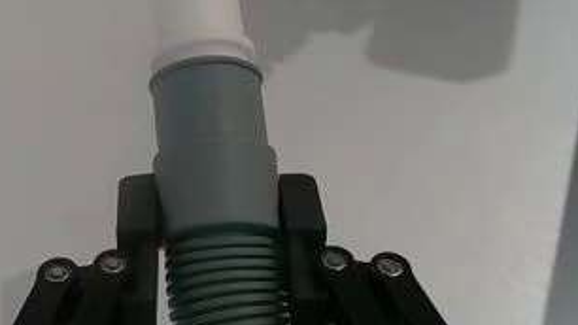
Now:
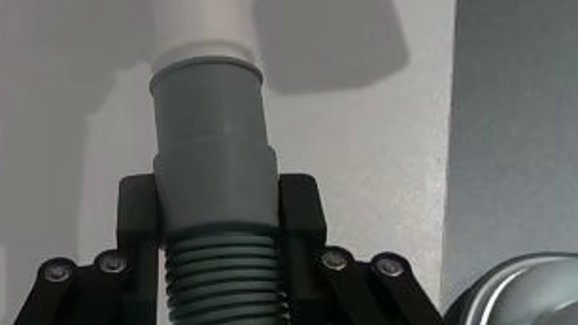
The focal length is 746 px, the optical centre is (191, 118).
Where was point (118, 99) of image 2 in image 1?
hidden
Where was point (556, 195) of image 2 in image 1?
out of view
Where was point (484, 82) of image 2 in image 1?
out of view
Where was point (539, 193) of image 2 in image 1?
out of view
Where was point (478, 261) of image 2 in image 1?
out of view
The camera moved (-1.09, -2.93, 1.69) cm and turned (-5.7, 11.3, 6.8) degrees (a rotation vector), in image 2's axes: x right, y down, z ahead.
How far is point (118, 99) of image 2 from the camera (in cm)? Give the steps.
Same point in image 1: hidden, so can't triangulate
Estimated depth ≈ 27.9 cm
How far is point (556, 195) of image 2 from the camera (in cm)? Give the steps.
Same point in image 1: out of view, so can't triangulate
Estimated depth ≈ 103.6 cm
